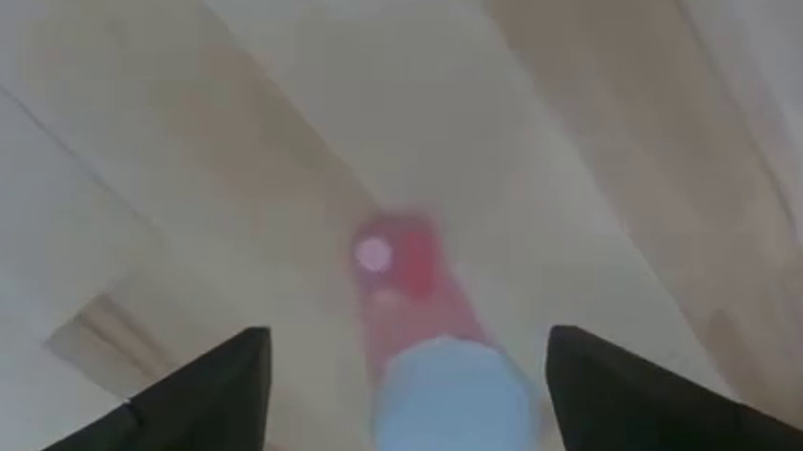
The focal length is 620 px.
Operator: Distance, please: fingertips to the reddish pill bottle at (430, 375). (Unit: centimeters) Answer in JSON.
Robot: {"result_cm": 1.2}
